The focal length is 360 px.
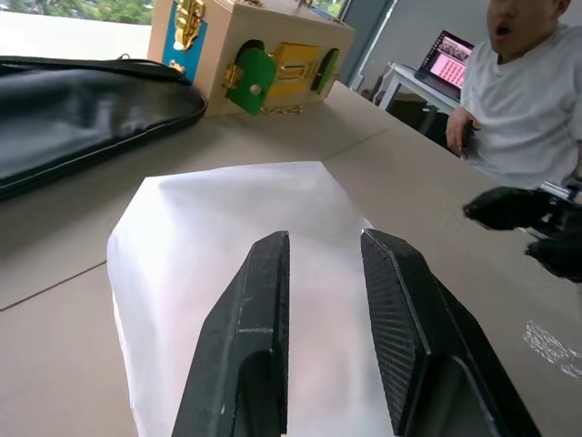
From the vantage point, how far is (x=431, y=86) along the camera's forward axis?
1.449 meters

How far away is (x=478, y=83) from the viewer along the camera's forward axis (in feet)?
3.444

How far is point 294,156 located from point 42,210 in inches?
10.95

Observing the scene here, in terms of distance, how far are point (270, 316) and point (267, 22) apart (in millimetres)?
428

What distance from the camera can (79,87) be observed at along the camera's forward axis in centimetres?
31.7

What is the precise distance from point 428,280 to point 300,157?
39.0cm

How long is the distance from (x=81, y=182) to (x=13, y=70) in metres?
0.120

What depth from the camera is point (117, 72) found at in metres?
0.362

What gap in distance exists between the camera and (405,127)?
0.749 metres

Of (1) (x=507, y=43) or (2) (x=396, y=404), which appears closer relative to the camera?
(2) (x=396, y=404)

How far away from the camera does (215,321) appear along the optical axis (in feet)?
0.219

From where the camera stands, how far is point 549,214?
237 millimetres

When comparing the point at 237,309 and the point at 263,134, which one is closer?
the point at 237,309

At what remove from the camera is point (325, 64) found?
0.567 metres

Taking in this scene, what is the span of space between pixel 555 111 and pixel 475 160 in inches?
8.57

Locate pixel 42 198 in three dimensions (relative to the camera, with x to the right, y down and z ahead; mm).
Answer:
(-179, -17, 252)

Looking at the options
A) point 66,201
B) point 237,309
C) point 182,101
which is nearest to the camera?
point 237,309

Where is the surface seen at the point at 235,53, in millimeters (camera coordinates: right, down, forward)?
(-66, -193, 407)

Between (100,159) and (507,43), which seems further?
(507,43)

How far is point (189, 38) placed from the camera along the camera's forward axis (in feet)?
1.336

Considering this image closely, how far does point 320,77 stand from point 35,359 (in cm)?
53.1

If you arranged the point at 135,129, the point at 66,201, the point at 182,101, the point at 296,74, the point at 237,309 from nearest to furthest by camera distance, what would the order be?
the point at 237,309, the point at 66,201, the point at 135,129, the point at 182,101, the point at 296,74

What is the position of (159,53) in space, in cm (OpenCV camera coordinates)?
(-16.6, -21.0, 44.1)
